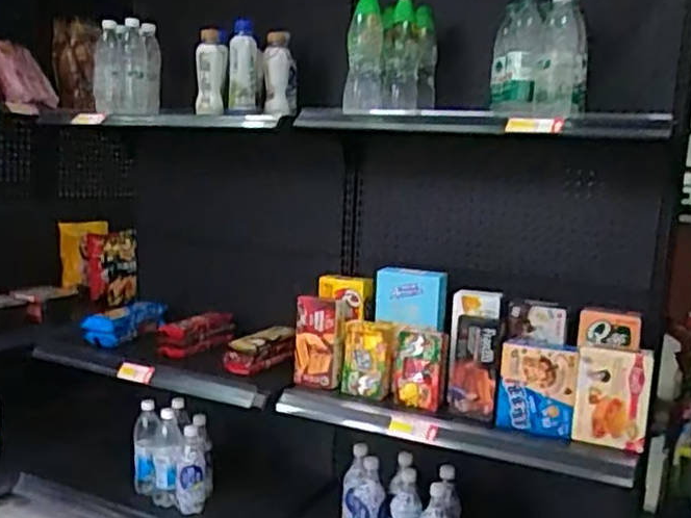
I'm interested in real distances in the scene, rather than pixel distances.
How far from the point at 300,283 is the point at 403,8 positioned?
2.295ft

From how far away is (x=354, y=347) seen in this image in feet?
4.720

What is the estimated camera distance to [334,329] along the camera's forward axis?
1.463 metres

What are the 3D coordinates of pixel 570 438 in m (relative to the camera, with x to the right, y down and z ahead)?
(0.394, 0.314, 1.258)

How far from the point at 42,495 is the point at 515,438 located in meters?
1.078

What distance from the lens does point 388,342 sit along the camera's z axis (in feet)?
4.632

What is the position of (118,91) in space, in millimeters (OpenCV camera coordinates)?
(-497, -367, 1571)

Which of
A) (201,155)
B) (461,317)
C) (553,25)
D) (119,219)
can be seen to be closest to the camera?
(553,25)

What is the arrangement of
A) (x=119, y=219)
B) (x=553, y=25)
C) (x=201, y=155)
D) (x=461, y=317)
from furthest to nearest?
(x=119, y=219), (x=201, y=155), (x=461, y=317), (x=553, y=25)

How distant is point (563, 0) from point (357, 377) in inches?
30.75

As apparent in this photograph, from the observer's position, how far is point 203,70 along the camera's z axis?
151.1 cm

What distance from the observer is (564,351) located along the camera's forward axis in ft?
4.192

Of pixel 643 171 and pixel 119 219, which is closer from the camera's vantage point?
pixel 643 171

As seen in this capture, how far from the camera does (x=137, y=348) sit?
5.154 feet

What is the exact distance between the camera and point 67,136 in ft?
5.362

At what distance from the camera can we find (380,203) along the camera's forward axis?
1.586 meters

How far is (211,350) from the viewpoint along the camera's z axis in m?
1.665

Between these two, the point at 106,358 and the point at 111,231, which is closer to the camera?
the point at 106,358

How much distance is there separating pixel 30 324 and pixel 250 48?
2.928ft

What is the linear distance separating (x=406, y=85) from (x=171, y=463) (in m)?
0.930

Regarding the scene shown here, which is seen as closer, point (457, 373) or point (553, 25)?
point (553, 25)

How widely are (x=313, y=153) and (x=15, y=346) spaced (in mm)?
856

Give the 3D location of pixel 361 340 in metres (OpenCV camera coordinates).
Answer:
(0.032, 0.163, 1.434)
